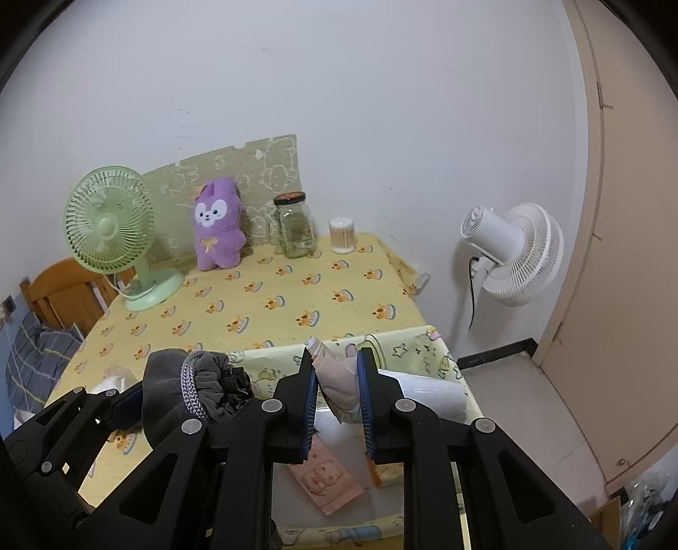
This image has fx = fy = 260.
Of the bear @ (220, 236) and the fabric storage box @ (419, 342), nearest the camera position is the fabric storage box.
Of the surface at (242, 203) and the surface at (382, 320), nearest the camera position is the surface at (382, 320).
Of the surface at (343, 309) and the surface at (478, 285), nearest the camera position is the surface at (343, 309).
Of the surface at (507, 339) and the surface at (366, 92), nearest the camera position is the surface at (366, 92).
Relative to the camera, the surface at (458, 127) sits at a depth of 21.6 inches.
